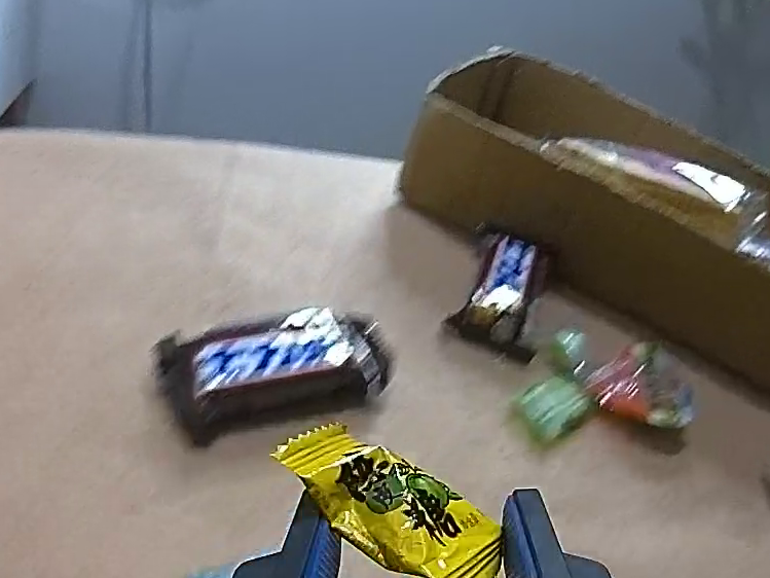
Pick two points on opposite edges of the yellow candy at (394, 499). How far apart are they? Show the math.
Real size ≈ 1.8 cm
Opposite edges: (360, 550), (416, 467)
Size in the image = √((416 - 360)² + (550 - 467)²) = 100 px
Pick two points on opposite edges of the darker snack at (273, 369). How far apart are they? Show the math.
Real size ≈ 3.2 cm
Opposite edges: (261, 320), (285, 413)
Size in the image = √((285 - 261)² + (413 - 320)²) = 96 px
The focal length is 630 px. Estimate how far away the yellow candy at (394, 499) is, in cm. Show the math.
Distance from the camera = focal length · real size / size in the image = 630 · 1.8 / 100 = 11.3 cm
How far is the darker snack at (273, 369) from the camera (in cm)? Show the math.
Distance from the camera = focal length · real size / size in the image = 630 · 3.2 / 96 = 21.0 cm
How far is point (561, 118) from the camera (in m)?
0.42
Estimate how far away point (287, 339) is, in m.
0.21
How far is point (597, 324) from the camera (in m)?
0.30
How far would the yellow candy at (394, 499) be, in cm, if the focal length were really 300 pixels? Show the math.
Distance from the camera = focal length · real size / size in the image = 300 · 1.8 / 100 = 5.4 cm
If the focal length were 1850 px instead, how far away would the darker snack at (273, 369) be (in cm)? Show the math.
Distance from the camera = focal length · real size / size in the image = 1850 · 3.2 / 96 = 61.7 cm
